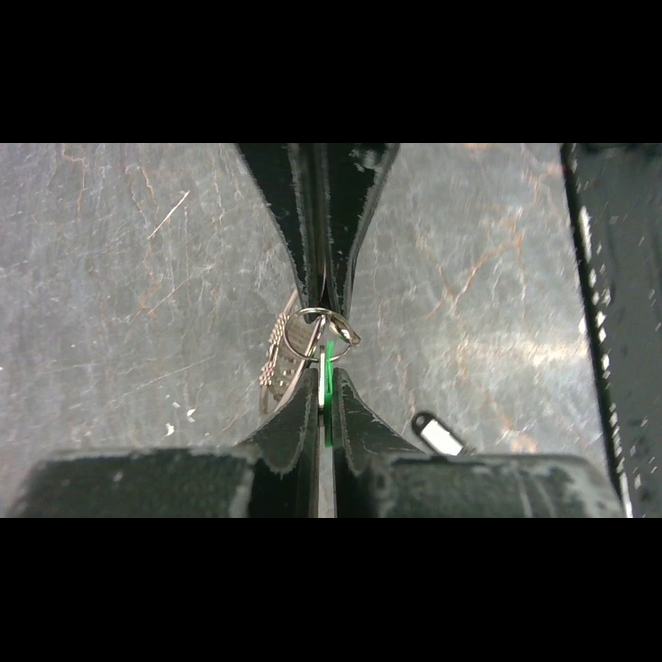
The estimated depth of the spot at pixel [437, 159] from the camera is 357 millimetres.
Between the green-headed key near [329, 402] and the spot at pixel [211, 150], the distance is 410 millimetres.
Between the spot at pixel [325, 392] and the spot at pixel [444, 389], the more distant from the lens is the spot at pixel [444, 389].
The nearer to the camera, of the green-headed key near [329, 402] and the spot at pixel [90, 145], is the green-headed key near [329, 402].
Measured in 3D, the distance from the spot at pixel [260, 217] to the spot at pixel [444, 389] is 242 millimetres.
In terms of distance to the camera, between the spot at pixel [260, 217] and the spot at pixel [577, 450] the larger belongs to the spot at pixel [260, 217].
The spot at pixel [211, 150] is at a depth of 428 millimetres.
